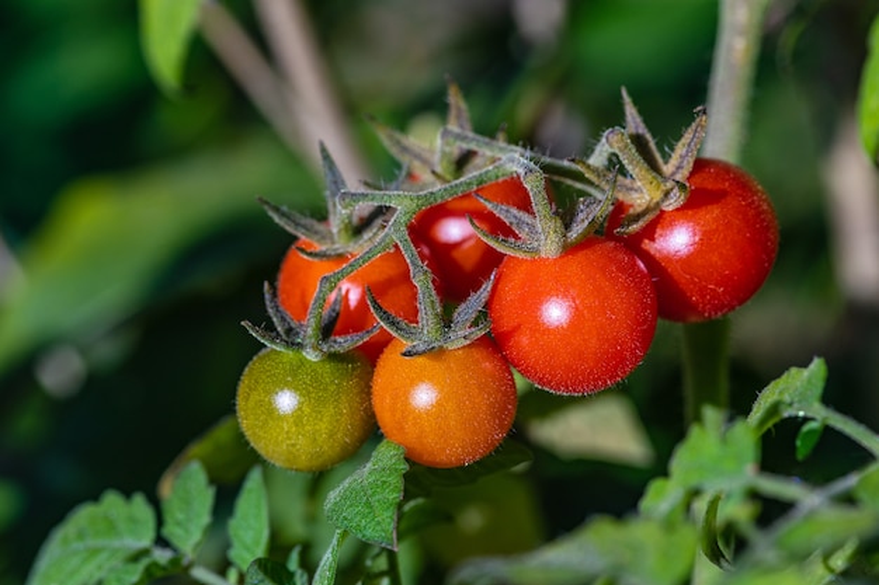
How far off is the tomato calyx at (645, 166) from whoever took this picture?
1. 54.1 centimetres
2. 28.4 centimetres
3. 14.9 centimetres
2
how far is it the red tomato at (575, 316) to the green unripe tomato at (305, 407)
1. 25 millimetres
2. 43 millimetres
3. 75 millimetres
2
